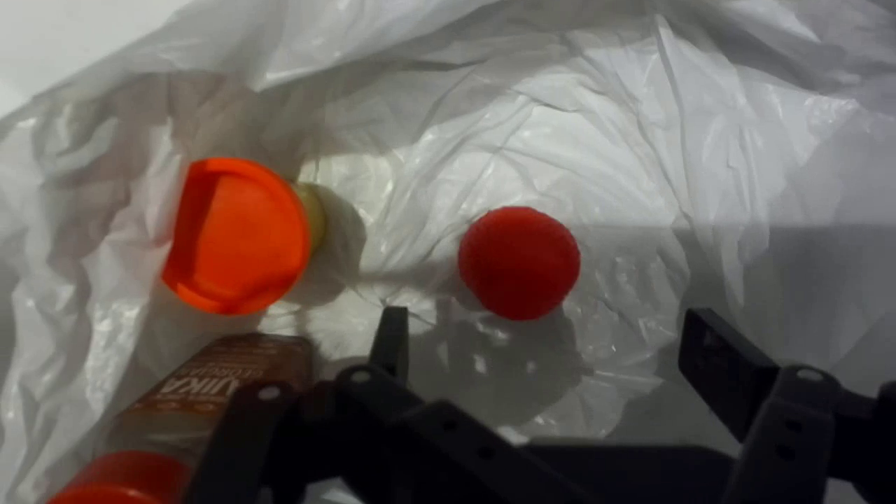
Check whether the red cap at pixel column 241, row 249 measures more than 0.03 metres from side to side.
Yes.
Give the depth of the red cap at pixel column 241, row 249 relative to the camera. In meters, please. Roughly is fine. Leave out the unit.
0.16
